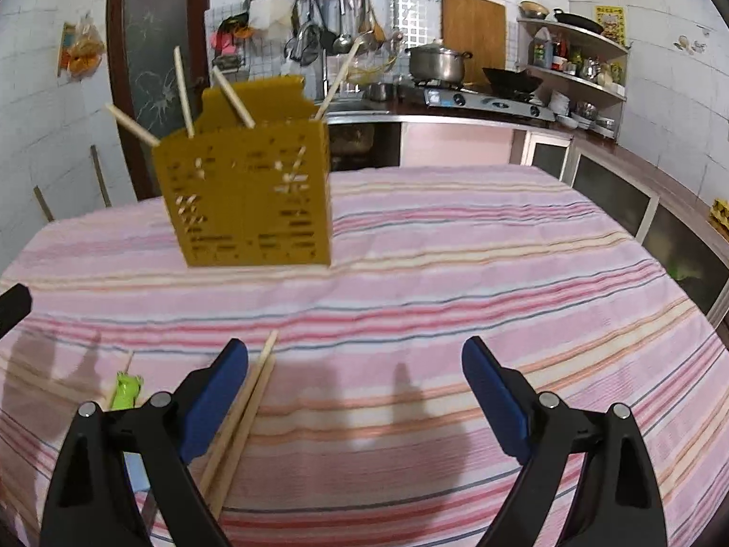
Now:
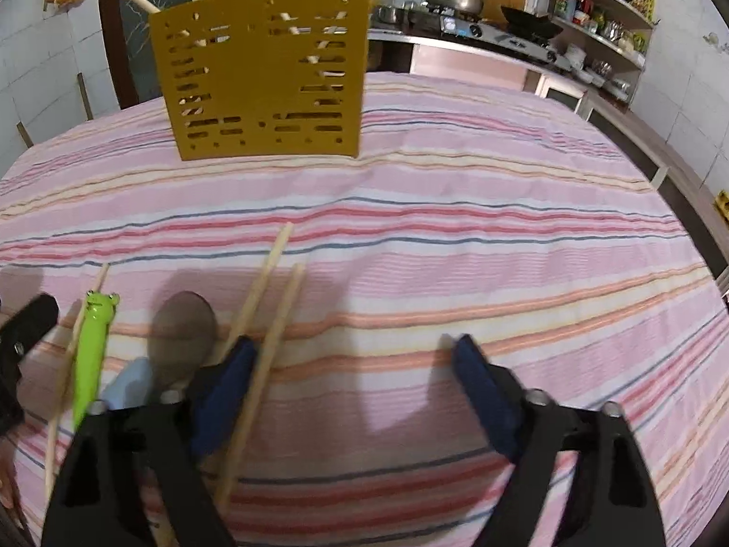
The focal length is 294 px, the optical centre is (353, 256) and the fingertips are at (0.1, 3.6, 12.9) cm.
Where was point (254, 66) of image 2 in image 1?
[239, 196]
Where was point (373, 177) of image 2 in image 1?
[338, 287]
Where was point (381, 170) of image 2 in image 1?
[345, 279]
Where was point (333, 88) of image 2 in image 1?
[304, 213]
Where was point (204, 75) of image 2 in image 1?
[200, 201]
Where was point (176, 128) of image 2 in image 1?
[181, 242]
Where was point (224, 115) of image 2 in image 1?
[219, 234]
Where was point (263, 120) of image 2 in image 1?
[251, 239]
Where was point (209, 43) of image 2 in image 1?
[202, 174]
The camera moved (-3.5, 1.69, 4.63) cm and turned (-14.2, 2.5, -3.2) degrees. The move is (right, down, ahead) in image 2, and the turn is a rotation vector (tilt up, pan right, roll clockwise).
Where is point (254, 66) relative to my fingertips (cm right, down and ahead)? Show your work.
Match in image 1: (239, 196)
Lens distortion: too large to triangulate
Depth by eye ≈ 15.5 cm
Right of the camera ≈ -6.5 cm
Down from the camera ≈ -12.5 cm
From the fingertips = (right, down, depth) − fingertips = (-6.5, -12.5, 15.5) − (0.1, 3.6, 12.9) = (-6.6, -16.1, 2.6) cm
Between the fingers? no
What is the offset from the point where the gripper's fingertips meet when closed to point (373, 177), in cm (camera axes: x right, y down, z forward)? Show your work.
Match in image 1: (338, 287)
Lens distortion: small
Corrected for the turn = (338, 287) rotated by (14.2, -2.5, 3.2) degrees = (325, 212)
Parallax in x = 325 − 373 = -48 px
Pixels from centre = 325 − 353 = -28 px
Depth = (focal length × move right − pixels from centre × move ahead) / parallax = (294 × (-3.5) − (-28) × 4.63) / (-48) = (-1029 − (-129.64)) / (-48) = -899.36 / (-48) = 18.7 cm
Right of the camera = (x − centre x) × depth / focal length = (373 − 353) × 18.7 / 294 = 1.3 cm
Down from the camera = (y − centre y) × depth / focal length = (177 − 256) × 18.7 / 294 = -5.0 cm
From the fingertips = (right, down, depth) − fingertips = (1.3, -5.0, 18.7) − (0.1, 3.6, 12.9) = (1.2, -8.6, 5.8) cm
Between the fingers? no
